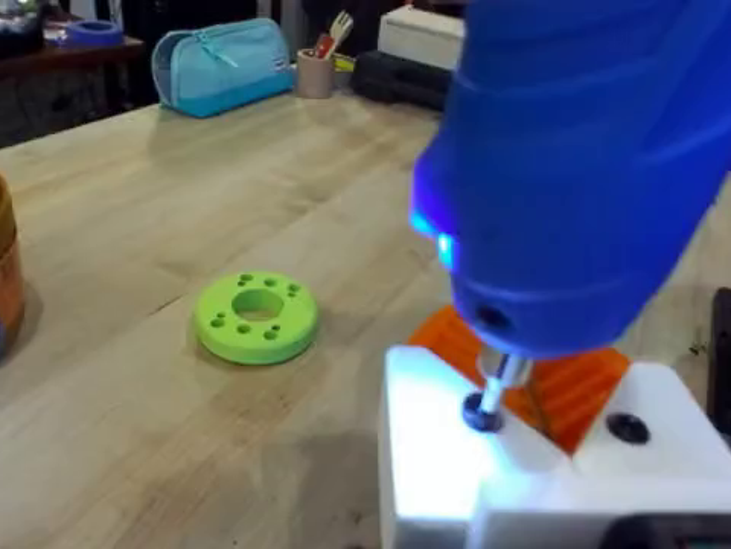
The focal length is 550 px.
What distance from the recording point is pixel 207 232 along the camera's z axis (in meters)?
0.514

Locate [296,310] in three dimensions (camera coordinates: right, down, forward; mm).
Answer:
(-51, 26, 407)

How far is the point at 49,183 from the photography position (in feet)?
1.789

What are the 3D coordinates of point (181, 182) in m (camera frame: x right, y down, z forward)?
(-0.193, -0.097, 0.584)

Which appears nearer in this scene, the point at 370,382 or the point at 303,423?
the point at 303,423

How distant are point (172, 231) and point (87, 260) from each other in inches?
3.08

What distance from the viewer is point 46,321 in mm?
393

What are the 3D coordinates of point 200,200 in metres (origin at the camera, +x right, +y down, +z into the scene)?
(-0.167, -0.075, 0.559)

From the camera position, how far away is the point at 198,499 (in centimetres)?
30.0

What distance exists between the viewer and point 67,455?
1.019ft

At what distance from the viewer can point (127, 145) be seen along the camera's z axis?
0.637 metres

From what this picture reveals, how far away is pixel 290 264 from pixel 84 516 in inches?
10.09

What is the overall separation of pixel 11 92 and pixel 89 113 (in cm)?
42.9

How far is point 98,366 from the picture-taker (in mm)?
366

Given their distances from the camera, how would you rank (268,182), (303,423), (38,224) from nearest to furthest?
1. (303,423)
2. (38,224)
3. (268,182)

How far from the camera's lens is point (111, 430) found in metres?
0.328

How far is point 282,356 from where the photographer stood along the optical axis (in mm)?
385

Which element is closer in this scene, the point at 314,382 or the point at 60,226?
the point at 314,382

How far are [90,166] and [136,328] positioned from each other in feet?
0.888

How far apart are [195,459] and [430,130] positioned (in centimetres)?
61.3

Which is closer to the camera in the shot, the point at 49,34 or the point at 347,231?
the point at 347,231

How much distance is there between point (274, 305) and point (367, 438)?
0.423 feet

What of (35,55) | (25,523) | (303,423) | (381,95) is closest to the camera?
(25,523)
